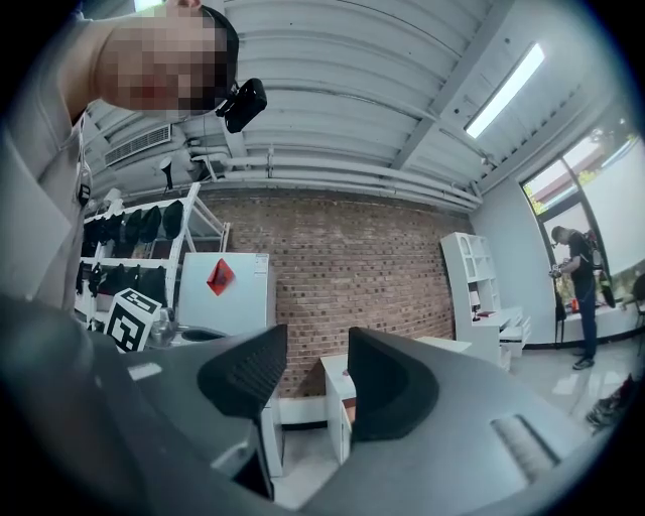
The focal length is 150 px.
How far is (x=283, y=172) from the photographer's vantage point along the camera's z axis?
141.4 cm

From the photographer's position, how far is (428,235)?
5.993 ft

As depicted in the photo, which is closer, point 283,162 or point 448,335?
point 283,162

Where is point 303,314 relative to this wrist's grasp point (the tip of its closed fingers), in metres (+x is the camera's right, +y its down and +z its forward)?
(-0.140, 0.487, 1.201)

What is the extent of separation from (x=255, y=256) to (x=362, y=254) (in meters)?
1.120

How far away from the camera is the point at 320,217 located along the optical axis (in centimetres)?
163.5

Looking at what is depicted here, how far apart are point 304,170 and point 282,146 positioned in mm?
451

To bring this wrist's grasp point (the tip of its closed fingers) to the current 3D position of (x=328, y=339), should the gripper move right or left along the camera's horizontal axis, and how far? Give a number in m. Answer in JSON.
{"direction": "right", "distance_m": 0.078}

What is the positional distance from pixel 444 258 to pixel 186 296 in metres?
2.698

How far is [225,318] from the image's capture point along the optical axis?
2.170ft

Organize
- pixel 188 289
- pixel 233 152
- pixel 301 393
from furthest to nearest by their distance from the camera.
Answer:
pixel 233 152, pixel 301 393, pixel 188 289

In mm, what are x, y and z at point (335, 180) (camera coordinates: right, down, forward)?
(165, -824, 1585)

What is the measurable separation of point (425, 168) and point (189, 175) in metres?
3.044

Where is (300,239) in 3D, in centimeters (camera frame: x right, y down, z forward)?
(-19.6, -15.8, 152.0)

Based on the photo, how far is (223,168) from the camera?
1361mm

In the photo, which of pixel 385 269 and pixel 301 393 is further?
pixel 385 269

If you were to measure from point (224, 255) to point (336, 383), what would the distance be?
98.2cm

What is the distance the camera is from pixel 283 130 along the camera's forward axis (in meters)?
1.305

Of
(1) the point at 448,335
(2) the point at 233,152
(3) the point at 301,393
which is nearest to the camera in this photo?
(3) the point at 301,393

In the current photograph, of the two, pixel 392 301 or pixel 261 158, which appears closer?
pixel 261 158

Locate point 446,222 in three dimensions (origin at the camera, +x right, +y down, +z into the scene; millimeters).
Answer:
(2029, -525, 1991)

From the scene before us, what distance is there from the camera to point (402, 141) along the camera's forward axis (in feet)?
4.643

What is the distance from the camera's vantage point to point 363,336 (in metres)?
0.082

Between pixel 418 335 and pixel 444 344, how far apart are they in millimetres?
366

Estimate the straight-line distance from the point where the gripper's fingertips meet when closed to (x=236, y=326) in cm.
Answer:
75.4

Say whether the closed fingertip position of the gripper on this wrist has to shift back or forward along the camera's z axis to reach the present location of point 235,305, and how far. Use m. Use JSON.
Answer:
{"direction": "forward", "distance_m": 0.585}

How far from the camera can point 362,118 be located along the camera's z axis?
1.196 meters
